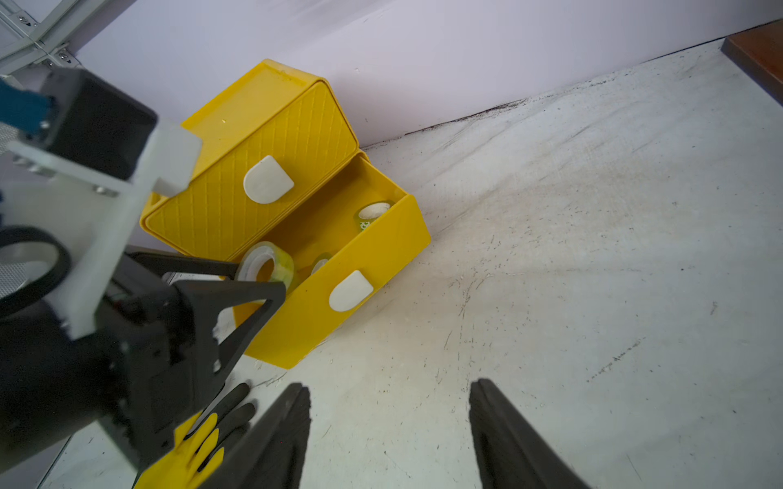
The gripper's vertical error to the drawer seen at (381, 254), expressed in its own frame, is 33 millimeters down.
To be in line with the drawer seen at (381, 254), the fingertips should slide 7 millimeters to the left.
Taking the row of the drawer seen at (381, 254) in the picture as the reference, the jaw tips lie below it.
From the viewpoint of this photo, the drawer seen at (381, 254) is 245 millimeters away.
